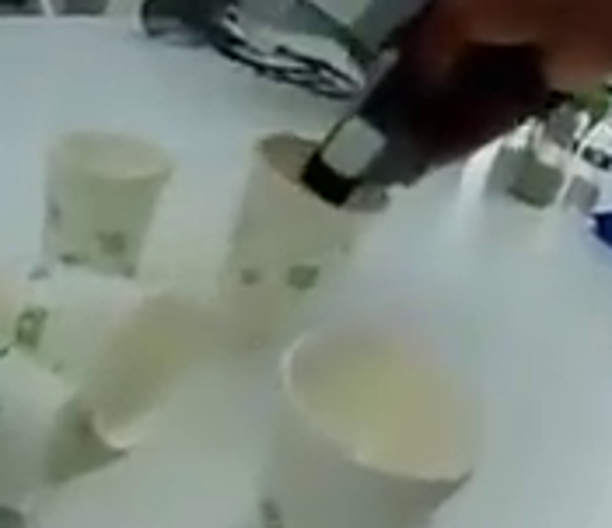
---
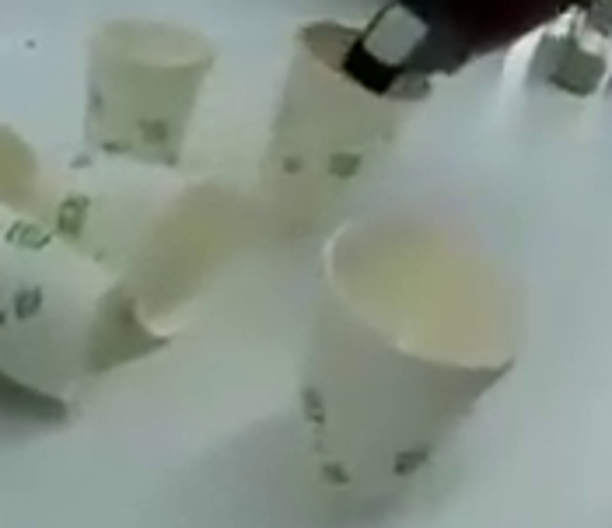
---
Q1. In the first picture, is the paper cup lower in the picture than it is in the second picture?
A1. yes

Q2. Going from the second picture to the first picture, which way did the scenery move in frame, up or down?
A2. down

